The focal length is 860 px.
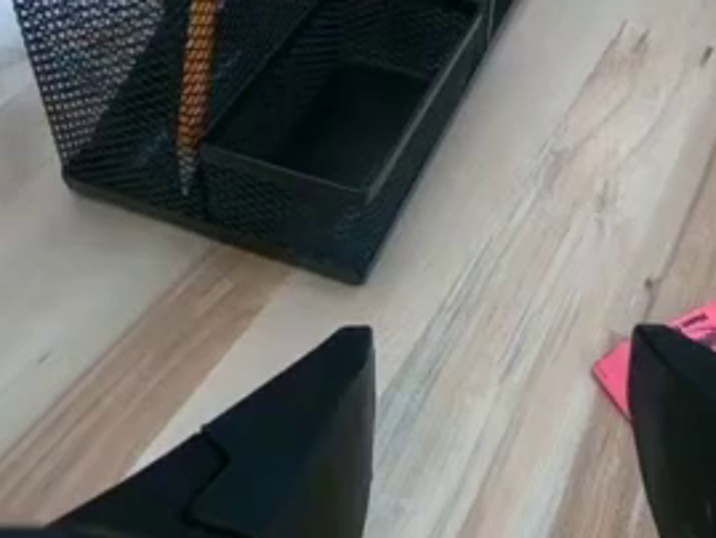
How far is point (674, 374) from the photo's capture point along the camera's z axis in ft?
0.286

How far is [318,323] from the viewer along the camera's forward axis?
25.0 cm

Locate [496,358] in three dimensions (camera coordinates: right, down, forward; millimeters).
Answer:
(39, 25, 242)

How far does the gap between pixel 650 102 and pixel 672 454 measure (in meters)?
0.257

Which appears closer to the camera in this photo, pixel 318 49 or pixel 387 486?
pixel 387 486

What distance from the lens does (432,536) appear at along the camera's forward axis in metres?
0.208

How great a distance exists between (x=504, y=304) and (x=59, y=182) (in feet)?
0.489

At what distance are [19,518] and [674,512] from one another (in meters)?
0.170

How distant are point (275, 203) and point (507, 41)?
0.486 feet

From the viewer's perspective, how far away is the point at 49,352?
0.796 ft

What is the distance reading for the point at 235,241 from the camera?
266 mm

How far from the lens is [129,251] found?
267 mm

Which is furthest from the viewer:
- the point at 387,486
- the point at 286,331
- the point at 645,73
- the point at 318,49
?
the point at 645,73

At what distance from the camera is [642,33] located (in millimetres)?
349

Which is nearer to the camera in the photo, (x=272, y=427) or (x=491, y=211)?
(x=272, y=427)

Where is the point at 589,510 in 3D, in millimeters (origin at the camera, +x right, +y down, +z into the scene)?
(58, 59, 212)

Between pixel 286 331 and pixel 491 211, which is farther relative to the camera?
pixel 491 211

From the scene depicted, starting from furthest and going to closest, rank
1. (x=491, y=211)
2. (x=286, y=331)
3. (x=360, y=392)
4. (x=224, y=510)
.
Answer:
(x=491, y=211)
(x=286, y=331)
(x=360, y=392)
(x=224, y=510)

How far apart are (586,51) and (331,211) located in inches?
6.27

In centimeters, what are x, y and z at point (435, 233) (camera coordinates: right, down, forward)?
(2.5, -1.2, 27.3)

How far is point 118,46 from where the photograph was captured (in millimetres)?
228

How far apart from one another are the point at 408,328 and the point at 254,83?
0.090 meters

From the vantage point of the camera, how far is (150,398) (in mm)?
234
